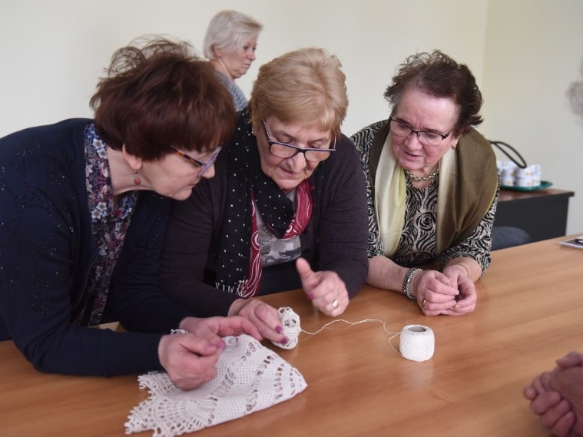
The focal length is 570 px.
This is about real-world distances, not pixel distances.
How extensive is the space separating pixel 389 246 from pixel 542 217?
2.15 m

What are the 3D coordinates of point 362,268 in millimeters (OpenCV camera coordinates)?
(203, 142, 1627)

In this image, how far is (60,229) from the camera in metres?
1.10

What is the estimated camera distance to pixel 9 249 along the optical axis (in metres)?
1.04

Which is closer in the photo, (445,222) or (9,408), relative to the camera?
(9,408)

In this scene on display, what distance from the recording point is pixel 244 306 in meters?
1.34

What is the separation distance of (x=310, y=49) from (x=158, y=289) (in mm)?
727

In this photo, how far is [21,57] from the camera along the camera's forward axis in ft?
11.1

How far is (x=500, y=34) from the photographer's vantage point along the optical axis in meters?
5.02

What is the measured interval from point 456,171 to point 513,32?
3.60m

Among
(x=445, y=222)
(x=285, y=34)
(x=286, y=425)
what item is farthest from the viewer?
(x=285, y=34)

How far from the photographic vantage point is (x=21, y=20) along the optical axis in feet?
11.0

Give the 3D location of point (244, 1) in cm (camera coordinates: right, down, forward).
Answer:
(-34, -156, 407)

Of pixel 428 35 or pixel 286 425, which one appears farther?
pixel 428 35

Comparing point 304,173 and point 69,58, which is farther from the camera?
point 69,58

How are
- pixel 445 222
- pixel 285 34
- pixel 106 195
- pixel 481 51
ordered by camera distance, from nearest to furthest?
pixel 106 195 → pixel 445 222 → pixel 285 34 → pixel 481 51

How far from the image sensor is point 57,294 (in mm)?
1104

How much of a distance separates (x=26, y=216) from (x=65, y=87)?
9.24ft

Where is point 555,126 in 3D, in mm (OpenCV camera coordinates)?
(2050, -715, 4463)

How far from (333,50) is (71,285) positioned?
3.72 metres

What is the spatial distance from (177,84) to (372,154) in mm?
880

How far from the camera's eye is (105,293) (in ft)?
4.58

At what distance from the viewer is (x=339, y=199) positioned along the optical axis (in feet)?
5.37
